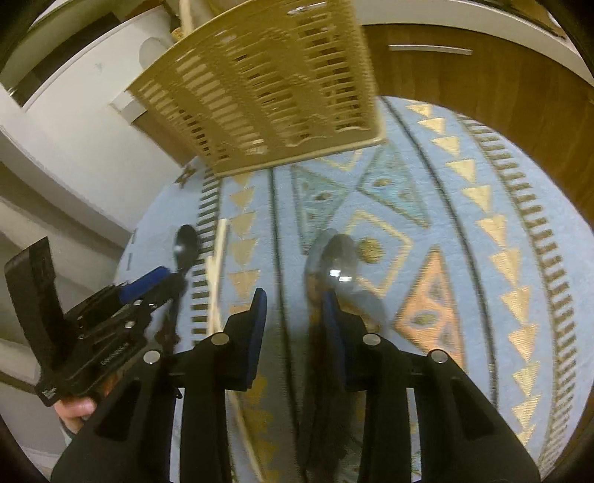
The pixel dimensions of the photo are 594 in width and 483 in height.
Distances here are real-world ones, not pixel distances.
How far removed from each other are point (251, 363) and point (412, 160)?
17.8 cm

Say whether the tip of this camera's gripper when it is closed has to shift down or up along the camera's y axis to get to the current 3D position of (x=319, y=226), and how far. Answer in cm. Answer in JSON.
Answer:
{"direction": "up", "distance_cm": 4.9}

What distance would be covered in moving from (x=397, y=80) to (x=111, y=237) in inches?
36.13

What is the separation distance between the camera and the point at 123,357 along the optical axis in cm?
10.6

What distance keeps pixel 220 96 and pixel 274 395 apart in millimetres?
219

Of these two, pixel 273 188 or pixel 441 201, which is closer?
pixel 441 201

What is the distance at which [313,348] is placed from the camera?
0.137 m

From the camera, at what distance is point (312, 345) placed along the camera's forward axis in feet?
0.454

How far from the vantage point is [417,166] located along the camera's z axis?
15.6 centimetres

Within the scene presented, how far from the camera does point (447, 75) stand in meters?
0.246

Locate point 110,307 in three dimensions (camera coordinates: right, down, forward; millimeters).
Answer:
(-181, 63, 162)

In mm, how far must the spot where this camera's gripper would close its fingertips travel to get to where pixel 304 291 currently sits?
26

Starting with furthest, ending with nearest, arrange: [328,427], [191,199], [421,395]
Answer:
[191,199] > [328,427] > [421,395]

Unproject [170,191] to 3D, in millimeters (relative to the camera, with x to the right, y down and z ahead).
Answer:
(-175, -72, 281)

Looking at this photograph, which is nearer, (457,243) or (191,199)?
(457,243)

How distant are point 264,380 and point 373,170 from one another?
7.04 inches

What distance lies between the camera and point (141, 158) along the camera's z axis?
1.651ft

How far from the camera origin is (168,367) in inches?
2.42

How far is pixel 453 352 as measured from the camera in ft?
0.334

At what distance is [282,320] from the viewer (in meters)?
0.153

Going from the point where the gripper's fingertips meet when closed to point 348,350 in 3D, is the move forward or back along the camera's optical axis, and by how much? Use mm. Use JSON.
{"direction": "back", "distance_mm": 56}

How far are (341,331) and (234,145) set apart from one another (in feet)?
0.595

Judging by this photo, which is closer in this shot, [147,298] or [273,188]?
[147,298]

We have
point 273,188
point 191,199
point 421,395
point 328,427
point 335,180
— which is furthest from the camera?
point 191,199

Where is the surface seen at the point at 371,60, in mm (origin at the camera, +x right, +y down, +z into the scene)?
(124, -299, 271)

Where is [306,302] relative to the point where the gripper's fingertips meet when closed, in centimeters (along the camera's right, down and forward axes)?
(0.6, 0.4, 2.2)
